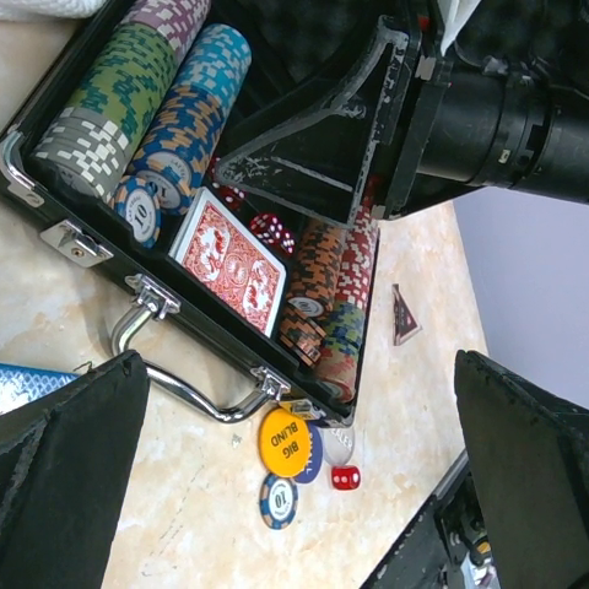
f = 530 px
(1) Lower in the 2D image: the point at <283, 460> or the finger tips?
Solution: The point at <283, 460>.
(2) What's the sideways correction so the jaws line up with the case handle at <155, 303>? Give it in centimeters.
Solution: Left: 7.5cm.
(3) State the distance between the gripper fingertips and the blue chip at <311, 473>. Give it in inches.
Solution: Around 11.1in.
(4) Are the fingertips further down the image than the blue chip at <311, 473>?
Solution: No.
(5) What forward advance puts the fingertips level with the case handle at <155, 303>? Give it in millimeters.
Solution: Around 93mm.
